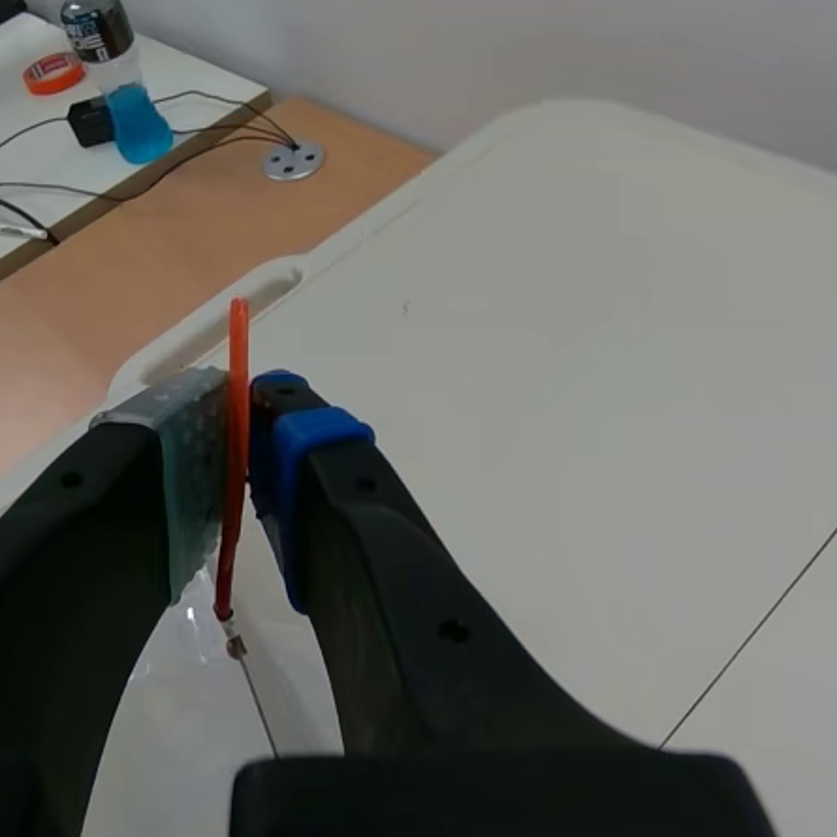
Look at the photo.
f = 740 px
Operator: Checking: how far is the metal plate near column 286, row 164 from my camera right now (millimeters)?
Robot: Roughly 850 mm.
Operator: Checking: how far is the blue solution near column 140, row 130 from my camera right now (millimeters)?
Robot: Roughly 882 mm.
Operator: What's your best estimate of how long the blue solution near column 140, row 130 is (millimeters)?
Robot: It measures roughly 88 mm.
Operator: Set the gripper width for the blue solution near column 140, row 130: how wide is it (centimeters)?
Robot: 5.9 cm wide.
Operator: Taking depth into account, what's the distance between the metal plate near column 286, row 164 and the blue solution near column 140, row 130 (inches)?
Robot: That's roughly 7.4 in.
